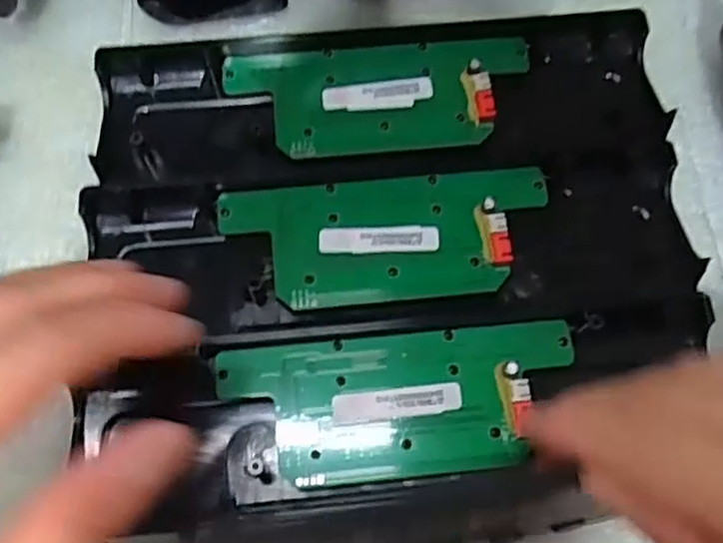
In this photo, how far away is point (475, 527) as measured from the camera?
9.53 inches

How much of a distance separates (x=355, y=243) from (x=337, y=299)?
0.025 metres

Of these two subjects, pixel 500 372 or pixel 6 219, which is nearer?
pixel 500 372

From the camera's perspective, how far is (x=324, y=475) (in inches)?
10.27

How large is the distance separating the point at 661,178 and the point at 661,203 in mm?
12

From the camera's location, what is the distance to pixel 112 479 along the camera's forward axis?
0.510 ft

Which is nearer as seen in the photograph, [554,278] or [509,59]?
[554,278]

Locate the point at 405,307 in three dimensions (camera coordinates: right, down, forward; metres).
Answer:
(0.018, 0.015, 0.288)

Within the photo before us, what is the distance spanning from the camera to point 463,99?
0.319 meters

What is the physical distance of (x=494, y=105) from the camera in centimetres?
31.6

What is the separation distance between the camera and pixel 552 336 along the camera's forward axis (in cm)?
28.4

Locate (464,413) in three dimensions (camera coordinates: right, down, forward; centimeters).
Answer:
(3.9, 5.4, 27.1)

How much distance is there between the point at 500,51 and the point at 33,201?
0.719 feet

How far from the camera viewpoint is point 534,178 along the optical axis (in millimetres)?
307

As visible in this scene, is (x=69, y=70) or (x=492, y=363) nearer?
(x=492, y=363)

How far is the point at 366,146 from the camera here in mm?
313

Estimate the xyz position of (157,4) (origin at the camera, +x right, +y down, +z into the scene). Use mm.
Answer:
(-94, -124, 330)

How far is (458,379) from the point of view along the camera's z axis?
0.277 meters

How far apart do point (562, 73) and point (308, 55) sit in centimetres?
11.8

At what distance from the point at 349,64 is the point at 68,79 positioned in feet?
0.435

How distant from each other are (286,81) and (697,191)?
0.626ft
